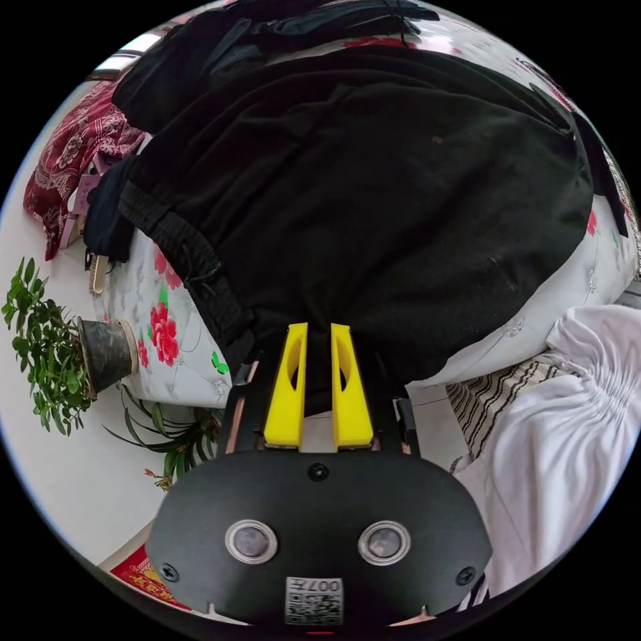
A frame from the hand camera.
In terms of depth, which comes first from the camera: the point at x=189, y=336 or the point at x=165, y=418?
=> The point at x=189, y=336.
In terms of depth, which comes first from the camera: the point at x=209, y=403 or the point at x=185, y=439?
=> The point at x=209, y=403.
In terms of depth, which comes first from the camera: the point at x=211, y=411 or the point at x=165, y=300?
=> The point at x=165, y=300.
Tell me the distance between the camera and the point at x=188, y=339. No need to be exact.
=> About 10 in.
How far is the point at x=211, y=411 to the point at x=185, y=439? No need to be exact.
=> About 8 in.
